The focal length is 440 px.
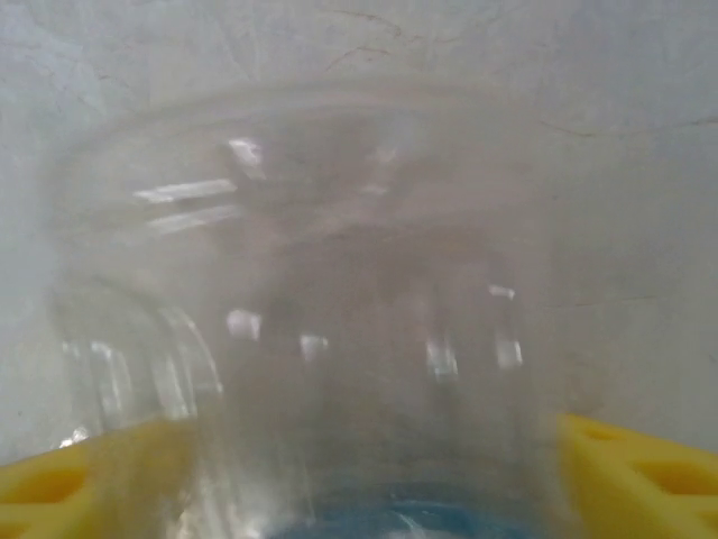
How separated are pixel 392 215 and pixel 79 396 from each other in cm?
8.7

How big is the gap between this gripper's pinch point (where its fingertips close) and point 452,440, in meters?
0.02

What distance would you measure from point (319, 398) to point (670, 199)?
8.5 cm

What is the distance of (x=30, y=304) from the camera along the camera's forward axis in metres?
0.11

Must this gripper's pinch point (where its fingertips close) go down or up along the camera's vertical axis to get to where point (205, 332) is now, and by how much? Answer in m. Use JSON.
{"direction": "up", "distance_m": 0.021}

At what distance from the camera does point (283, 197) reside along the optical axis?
99 mm

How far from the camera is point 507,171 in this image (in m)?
0.09

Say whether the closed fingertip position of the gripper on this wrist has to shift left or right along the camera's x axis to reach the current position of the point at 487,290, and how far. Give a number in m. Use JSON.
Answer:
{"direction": "right", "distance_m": 0.027}

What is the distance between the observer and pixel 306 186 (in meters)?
0.10

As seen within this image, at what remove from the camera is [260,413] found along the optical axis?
100 millimetres

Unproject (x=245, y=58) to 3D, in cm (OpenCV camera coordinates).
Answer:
(-2.5, -4.8, 9.9)

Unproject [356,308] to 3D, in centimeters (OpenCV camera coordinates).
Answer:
(0.1, 0.8, 9.7)

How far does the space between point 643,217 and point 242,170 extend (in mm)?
87

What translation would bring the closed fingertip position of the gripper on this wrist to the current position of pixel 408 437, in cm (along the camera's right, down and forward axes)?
(1.1, 0.1, 0.4)

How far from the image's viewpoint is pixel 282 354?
0.10 metres

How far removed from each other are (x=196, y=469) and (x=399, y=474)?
43 millimetres

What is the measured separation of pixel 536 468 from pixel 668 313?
0.04 metres

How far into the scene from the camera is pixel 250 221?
100mm

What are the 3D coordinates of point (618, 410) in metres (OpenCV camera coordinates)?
(0.056, 0.030, 0.093)

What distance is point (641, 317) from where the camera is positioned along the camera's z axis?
0.09m

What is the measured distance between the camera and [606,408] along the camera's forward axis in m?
0.09

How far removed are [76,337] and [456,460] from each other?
0.307ft
